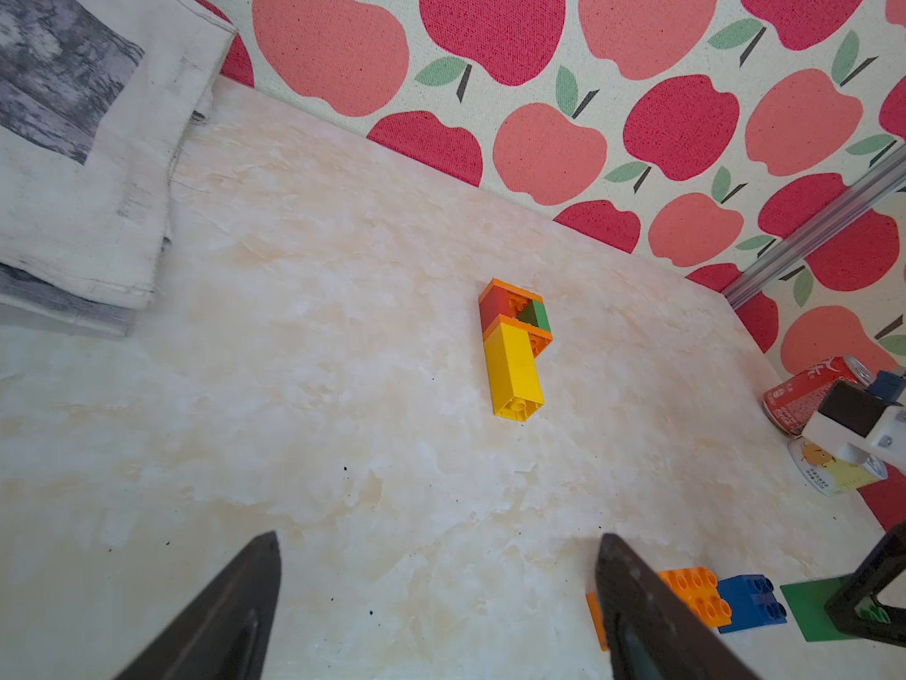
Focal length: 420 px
If the items were listed from top to bottom as they appear in the image, would the blue brick @ (744, 591) come before the green brick @ (531, 316)? -> No
If the items were numbered upward starting from the bottom of the picture, which of the blue brick @ (744, 591) or the green brick @ (531, 316) gets the smaller number? -> The blue brick
If this picture were rotated 180 degrees, would the yellow brick @ (515, 385) end up to the left or right of the blue brick @ (744, 591)? -> Right
